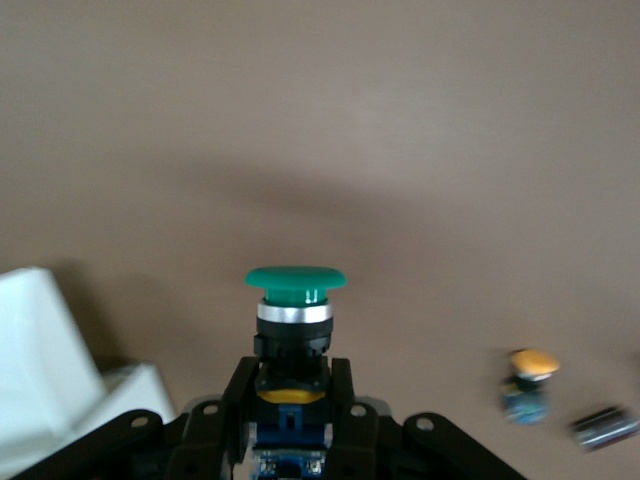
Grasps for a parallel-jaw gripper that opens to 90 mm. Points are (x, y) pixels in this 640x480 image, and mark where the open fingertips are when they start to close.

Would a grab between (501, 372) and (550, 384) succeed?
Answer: Yes

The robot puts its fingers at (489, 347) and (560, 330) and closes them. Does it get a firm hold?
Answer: No

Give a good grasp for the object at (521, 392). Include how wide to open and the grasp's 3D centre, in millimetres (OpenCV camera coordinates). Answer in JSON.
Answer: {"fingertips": [[501, 379], [547, 385]], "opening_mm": 54, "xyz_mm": [239, 167, 454]}

